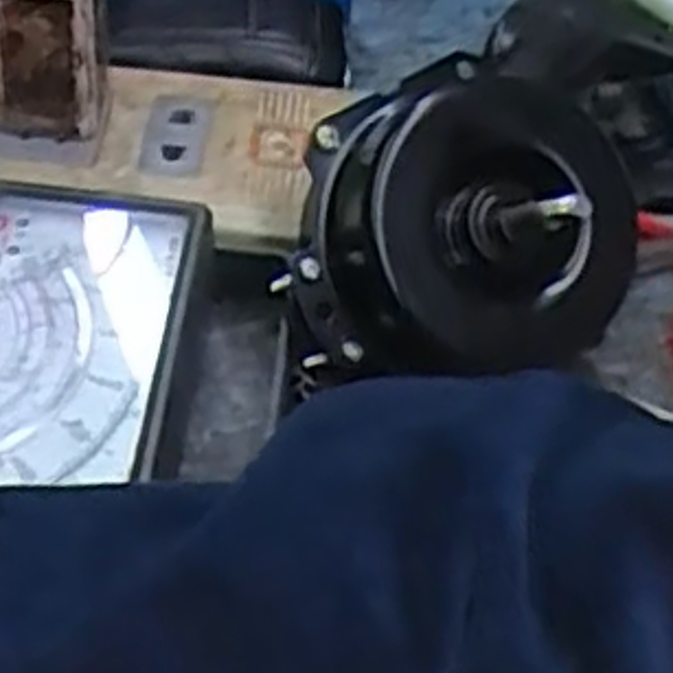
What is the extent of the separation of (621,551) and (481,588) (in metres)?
0.020

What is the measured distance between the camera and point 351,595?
198mm

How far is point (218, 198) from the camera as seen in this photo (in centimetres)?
42.2

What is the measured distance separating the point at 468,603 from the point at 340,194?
20.3 centimetres

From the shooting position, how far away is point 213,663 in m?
0.199

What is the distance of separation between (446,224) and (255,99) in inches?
4.13

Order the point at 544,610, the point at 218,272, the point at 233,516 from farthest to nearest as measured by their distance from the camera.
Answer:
1. the point at 218,272
2. the point at 233,516
3. the point at 544,610

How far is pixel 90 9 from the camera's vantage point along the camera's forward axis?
39.0cm

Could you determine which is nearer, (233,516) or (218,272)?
(233,516)

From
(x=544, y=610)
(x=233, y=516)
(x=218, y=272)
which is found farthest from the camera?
(x=218, y=272)

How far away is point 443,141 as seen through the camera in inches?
14.23

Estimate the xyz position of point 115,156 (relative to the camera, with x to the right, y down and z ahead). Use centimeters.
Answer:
(-7.1, -5.7, 42.5)

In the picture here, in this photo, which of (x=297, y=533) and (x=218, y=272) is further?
(x=218, y=272)

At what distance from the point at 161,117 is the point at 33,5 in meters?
0.066

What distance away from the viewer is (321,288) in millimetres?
377

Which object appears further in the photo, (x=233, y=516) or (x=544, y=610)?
(x=233, y=516)

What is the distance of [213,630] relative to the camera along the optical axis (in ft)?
0.659

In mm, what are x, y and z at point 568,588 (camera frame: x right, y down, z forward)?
(32, 35, 192)

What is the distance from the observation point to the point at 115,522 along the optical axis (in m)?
0.234

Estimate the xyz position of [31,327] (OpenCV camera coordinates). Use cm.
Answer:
(-8.4, -0.2, 36.7)

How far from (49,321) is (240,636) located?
0.614 feet

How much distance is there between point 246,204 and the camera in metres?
0.420
